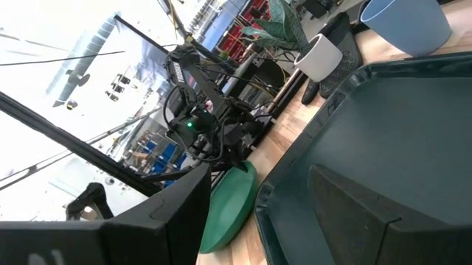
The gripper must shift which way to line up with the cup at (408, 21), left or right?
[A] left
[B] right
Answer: B
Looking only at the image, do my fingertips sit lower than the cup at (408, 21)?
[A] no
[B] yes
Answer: B
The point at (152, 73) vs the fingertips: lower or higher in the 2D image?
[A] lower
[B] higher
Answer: B
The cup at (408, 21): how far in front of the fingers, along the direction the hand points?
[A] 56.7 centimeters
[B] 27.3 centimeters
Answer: B
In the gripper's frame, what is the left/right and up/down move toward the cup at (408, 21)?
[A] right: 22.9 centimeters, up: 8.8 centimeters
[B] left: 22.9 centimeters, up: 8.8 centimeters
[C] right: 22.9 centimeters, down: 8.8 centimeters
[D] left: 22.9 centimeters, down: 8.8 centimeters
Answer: A
